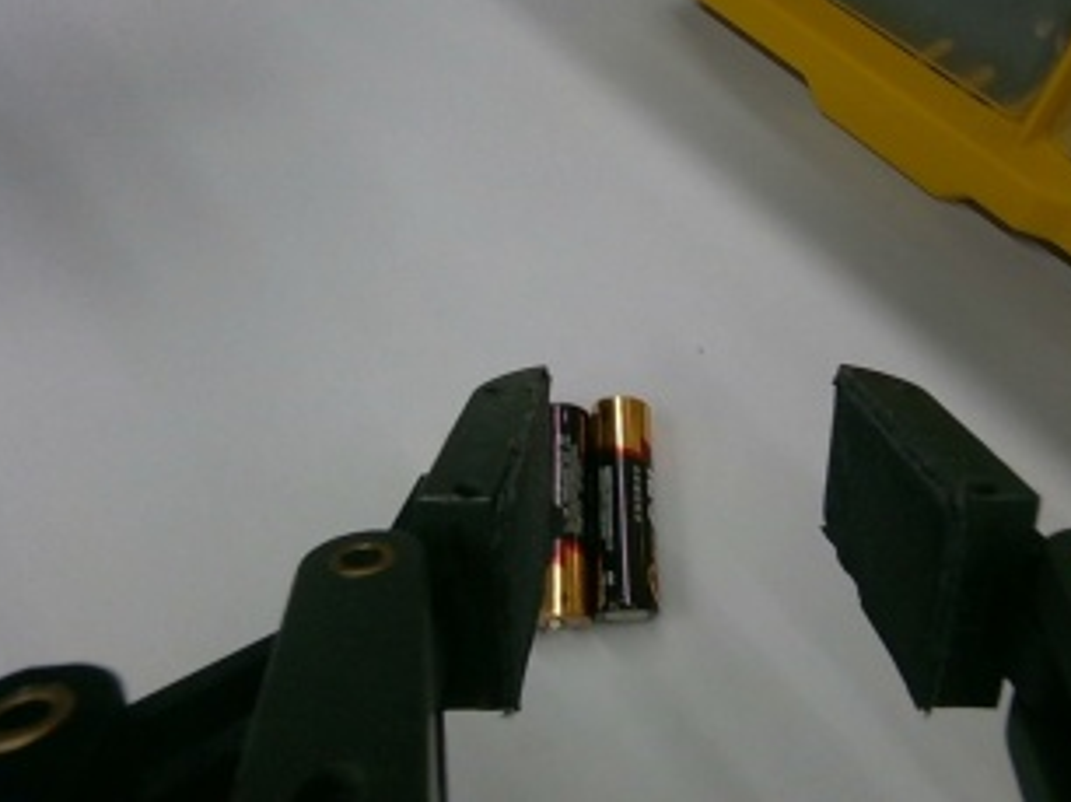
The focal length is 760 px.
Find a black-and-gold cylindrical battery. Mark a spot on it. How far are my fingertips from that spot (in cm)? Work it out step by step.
Where the fingertips would meet: at (689, 425), depth ≈ 11.2 cm
Black-and-gold cylindrical battery: at (621, 415), depth ≈ 17.3 cm
Forward = object depth - fingertip depth = 17.3 - 11.2 = 6.1 cm
Right of the fingertips ≈ -1.1 cm
Down from the fingertips ≈ 0.1 cm
Distance = √(forward² + right² + down²) = √(6.1² + (-1.1)² + 0.1²) = 6.2 cm
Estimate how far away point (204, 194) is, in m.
0.223
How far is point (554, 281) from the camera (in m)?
0.207
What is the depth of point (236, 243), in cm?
21.3
